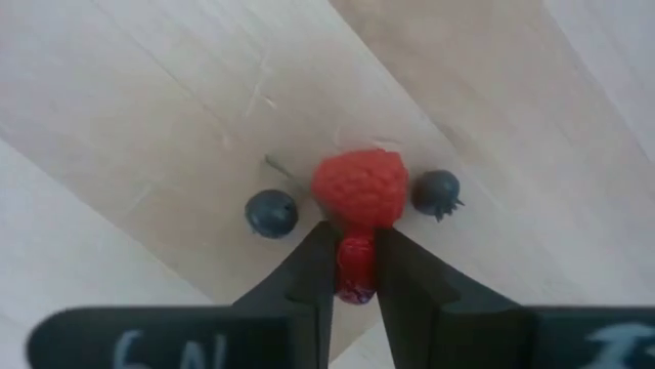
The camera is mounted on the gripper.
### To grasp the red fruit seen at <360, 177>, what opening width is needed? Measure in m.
roughly 0.027m

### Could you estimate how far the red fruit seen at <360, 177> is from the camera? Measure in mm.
roughly 92mm

